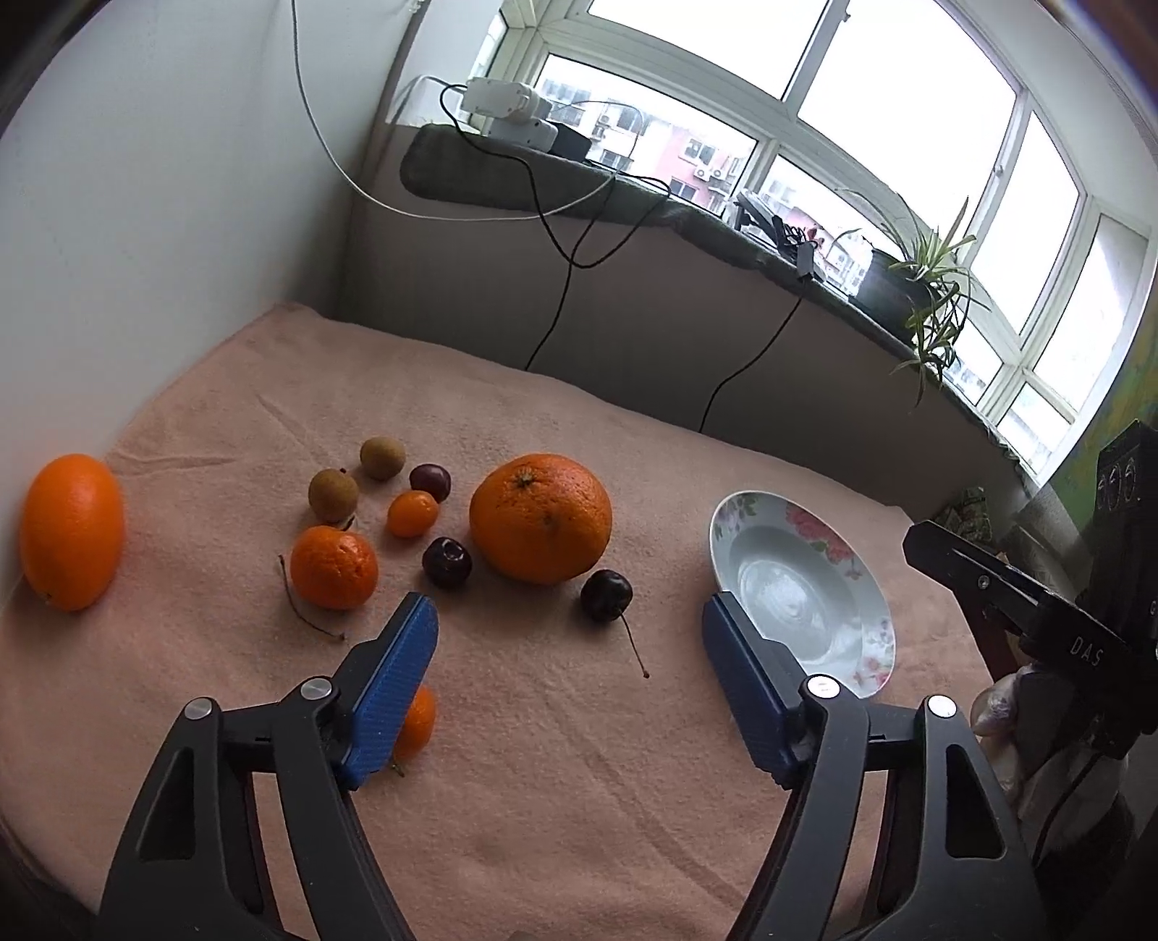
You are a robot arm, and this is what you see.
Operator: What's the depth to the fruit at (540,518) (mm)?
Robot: 205 millimeters
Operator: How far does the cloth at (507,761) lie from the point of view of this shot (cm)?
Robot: 15.5 centimeters
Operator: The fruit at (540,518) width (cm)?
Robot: 7.1 centimeters
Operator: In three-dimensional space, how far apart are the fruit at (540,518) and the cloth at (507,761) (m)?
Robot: 0.110 meters
